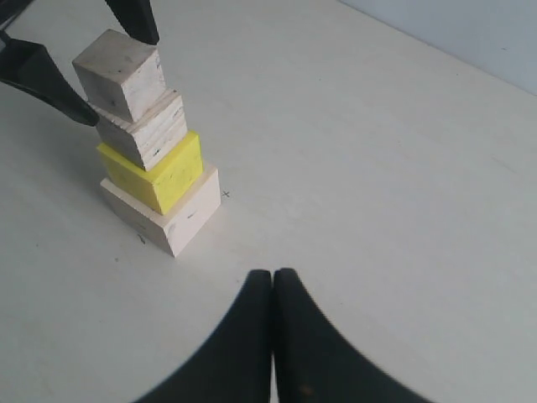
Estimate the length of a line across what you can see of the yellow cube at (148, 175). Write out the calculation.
Physical size ~ 8.2 cm
Edge pixels: (113, 181), (202, 168)
Apparent size = sqrt((202 - 113)**2 + (181 - 168)**2) = 90 px
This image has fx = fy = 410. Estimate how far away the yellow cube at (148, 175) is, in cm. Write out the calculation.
Distance = focal length * physical size / apparent size = 410 * 8.2 / 90 = 37.4 cm
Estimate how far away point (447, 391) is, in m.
0.397
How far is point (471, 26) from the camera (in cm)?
58.4
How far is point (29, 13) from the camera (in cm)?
62.5
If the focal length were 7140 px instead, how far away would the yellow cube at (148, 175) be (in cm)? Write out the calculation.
Distance = focal length * physical size / apparent size = 7140 * 8.2 / 90 = 650.5 cm
